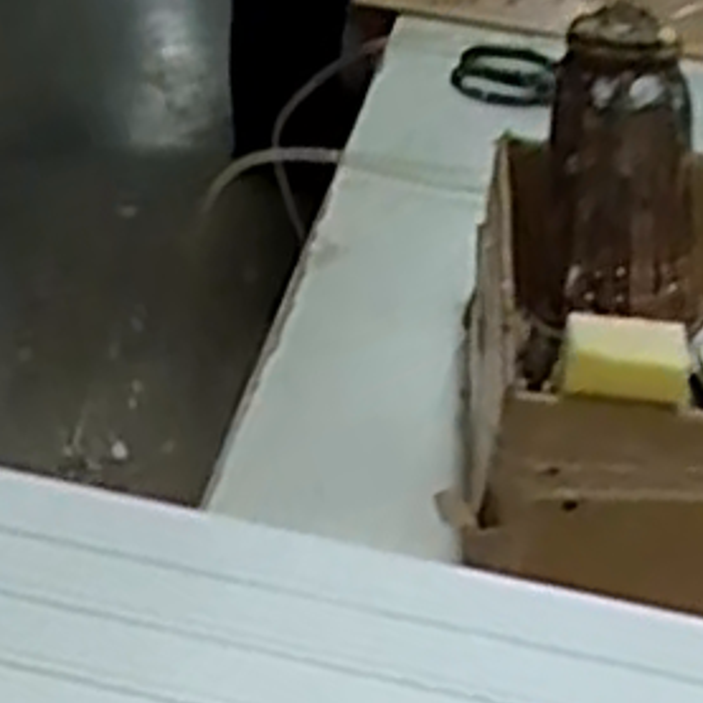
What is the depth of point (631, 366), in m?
0.657
